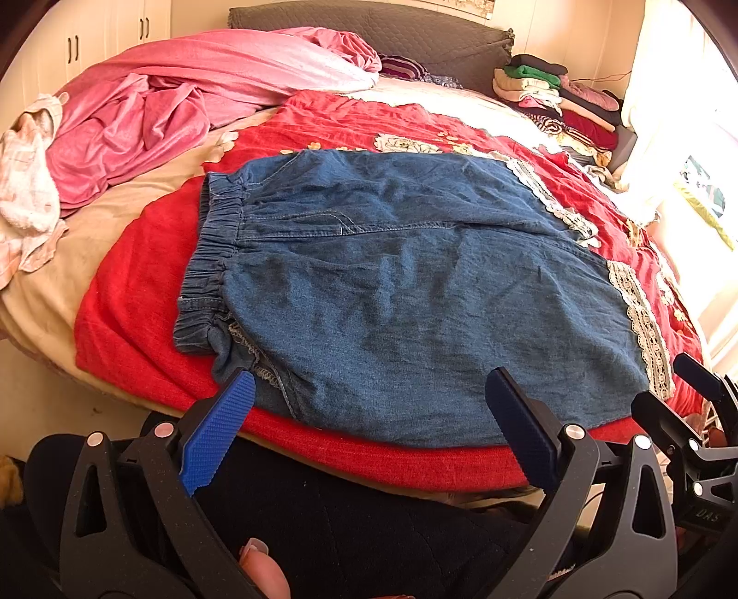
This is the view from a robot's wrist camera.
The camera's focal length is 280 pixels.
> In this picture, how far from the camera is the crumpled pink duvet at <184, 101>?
roughly 389 mm
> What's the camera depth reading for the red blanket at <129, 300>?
roughly 177 mm
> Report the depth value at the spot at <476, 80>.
roughly 1541 mm
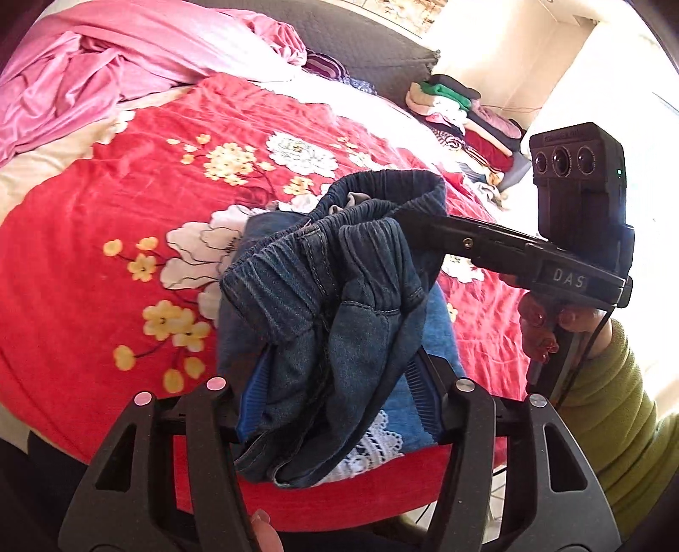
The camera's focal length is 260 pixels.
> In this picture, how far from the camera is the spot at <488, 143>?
roughly 1547 mm
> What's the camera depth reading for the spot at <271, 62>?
roughly 667 mm
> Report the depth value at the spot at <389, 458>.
roughly 131 mm
